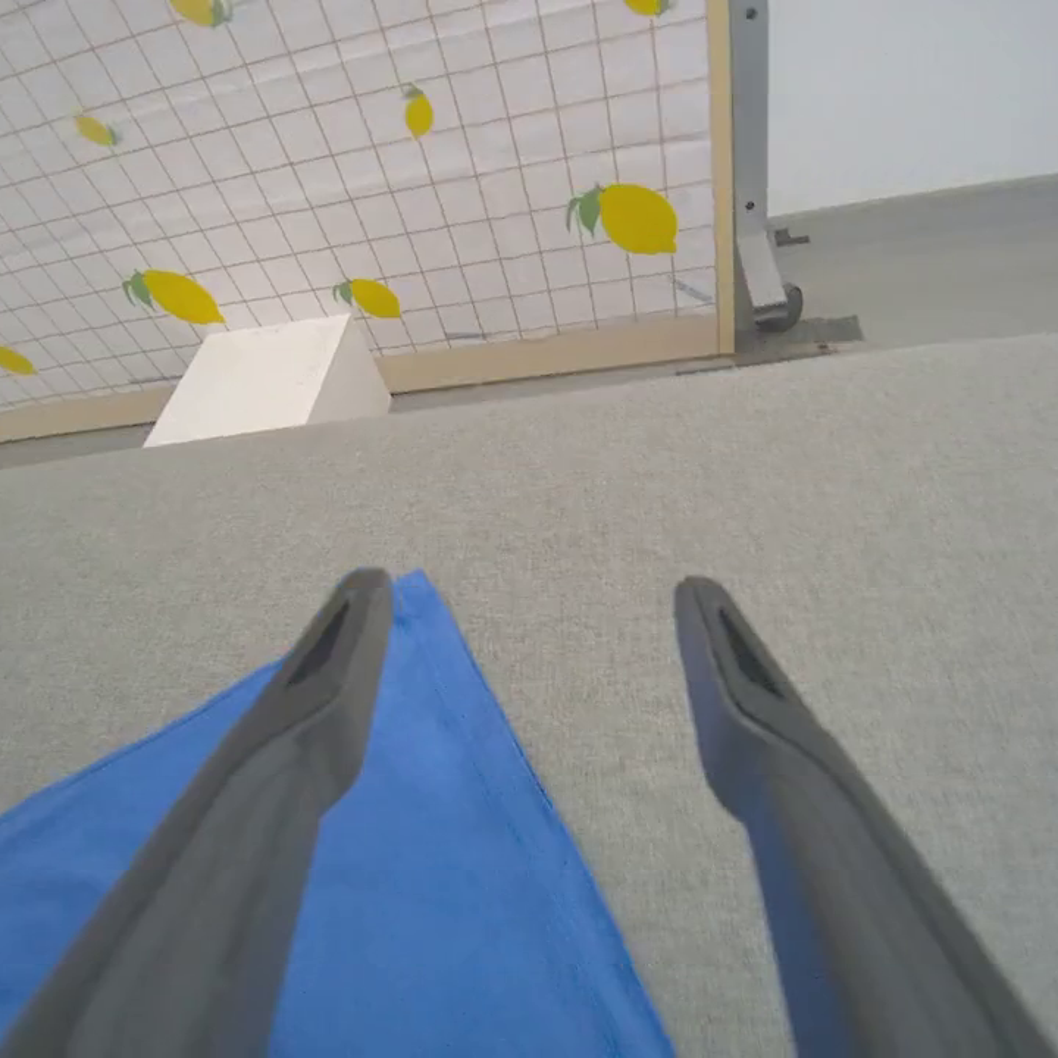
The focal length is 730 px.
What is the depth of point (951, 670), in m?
0.253
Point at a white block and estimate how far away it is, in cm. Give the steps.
Pixel: (279, 376)
Edges: (175, 390), (373, 363)
Span in the image = √((373 - 175)² + (390 - 363)²) = 200 px
Actual span ≈ 25.4 cm
Depth = focal length × actual span / span in the image = 730 × 25.4 / 200 = 92.7 cm
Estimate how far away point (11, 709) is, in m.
0.343
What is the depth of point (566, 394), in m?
0.428
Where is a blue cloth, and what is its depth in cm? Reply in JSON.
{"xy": [456, 952], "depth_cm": 23.0}
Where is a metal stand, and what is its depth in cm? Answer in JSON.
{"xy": [776, 299], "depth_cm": 85.1}
